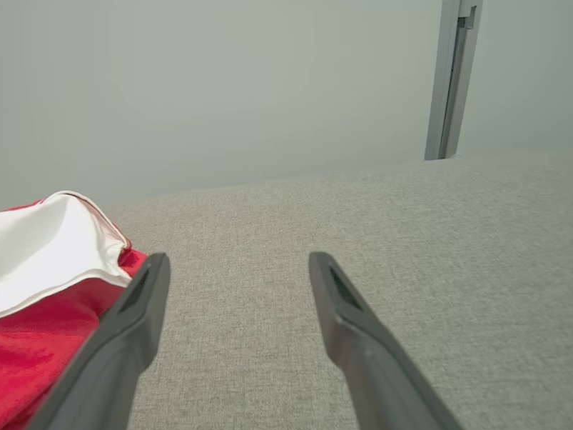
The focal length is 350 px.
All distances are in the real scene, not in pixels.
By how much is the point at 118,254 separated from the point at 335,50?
49.9 centimetres

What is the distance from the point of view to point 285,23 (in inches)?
21.76

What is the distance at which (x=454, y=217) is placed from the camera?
1.014 ft

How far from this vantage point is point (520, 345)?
0.202 metres

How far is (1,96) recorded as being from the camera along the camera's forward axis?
557 millimetres

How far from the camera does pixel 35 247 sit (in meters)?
0.194

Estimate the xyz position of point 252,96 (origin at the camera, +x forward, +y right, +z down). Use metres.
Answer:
(0.608, -0.059, -0.207)

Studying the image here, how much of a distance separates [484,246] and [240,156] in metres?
0.476

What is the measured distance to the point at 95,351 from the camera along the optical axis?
67 millimetres

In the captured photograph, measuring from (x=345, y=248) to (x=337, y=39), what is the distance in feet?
1.392

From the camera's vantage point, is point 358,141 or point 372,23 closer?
point 372,23

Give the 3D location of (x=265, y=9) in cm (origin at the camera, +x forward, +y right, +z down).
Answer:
(53.8, -3.2, -31.8)

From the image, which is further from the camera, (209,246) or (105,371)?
(209,246)

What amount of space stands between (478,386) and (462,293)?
0.209 ft

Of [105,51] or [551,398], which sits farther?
[105,51]

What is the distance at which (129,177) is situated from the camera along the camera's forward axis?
2.192 feet

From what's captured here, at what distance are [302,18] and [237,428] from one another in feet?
1.845

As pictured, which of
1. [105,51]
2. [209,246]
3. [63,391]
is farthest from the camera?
[105,51]

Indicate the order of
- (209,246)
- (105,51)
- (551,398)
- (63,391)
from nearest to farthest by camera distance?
(63,391) < (551,398) < (209,246) < (105,51)

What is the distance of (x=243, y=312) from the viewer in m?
0.239

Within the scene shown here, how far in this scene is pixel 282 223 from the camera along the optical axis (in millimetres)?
331

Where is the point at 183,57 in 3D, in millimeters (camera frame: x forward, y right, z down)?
(562, -169, -260)

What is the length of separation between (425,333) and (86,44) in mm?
621
